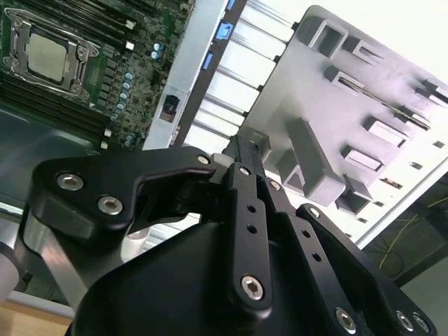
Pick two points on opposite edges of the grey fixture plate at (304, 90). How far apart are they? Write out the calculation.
Actual span ≈ 20.0 cm
Edge pixels: (295, 189), (384, 45)
Span in the image = √((384 − 295)² + (189 − 45)²) = 169 px
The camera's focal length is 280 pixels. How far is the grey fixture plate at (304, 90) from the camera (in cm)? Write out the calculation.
Distance = focal length × actual span / span in the image = 280 × 20.0 / 169 = 33.1 cm
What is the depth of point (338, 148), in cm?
38.2
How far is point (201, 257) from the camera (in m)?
0.076
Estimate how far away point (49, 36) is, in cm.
30.4
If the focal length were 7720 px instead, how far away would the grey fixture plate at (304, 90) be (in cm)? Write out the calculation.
Distance = focal length × actual span / span in the image = 7720 × 20.0 / 169 = 913.6 cm
